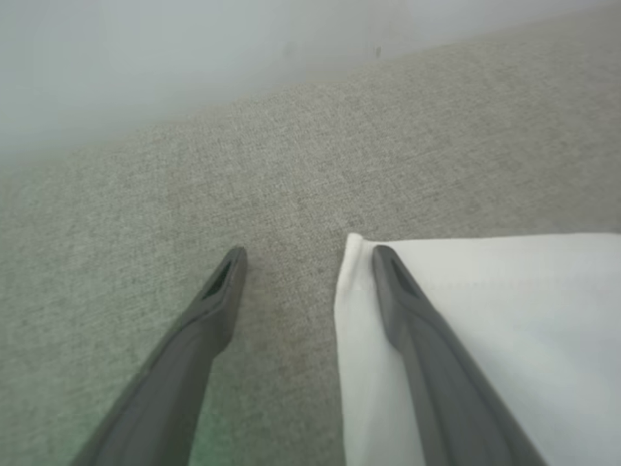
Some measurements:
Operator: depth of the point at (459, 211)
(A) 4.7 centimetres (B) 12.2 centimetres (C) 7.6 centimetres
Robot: (B)
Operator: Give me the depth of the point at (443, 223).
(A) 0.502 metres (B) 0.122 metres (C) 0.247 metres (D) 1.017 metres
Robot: (B)
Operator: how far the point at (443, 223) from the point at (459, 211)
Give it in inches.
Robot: 0.3 inches
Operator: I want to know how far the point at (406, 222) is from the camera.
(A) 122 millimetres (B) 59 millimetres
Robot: (A)
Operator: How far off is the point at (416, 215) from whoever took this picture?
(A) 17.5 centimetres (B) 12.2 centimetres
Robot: (B)
